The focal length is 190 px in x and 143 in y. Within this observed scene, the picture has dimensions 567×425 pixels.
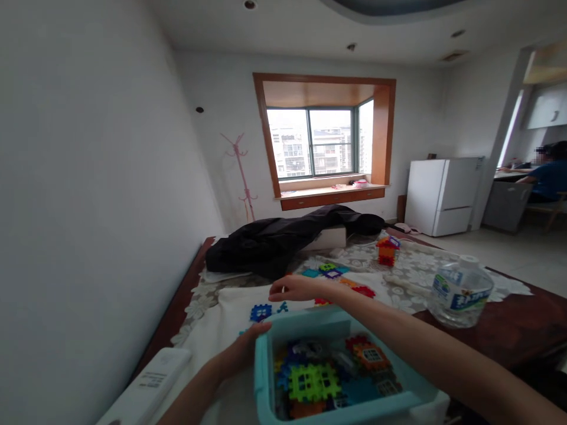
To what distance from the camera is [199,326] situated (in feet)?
1.645

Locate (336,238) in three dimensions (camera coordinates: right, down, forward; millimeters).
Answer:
(227, 147, 787)

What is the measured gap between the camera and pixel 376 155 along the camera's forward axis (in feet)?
8.167

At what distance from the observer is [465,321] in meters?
0.400

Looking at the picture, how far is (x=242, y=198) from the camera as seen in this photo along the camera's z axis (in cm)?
193.3

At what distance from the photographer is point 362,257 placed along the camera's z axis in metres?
0.719

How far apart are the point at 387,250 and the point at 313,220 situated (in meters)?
0.318

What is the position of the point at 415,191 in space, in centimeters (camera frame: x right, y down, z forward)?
(174.6, -37.5, 230.0)

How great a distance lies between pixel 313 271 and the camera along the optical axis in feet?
2.212

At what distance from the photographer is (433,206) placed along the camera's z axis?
7.054 ft

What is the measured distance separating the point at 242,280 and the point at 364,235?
2.052ft

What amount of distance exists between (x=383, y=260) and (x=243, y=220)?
1633 mm

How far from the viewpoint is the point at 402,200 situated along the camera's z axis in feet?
8.631

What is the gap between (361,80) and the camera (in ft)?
5.910

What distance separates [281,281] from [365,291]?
278 mm

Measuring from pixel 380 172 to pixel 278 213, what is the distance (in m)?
1.663

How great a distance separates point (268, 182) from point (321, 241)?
1457 mm

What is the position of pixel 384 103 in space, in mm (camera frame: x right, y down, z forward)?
(1185, -1692, 2045)
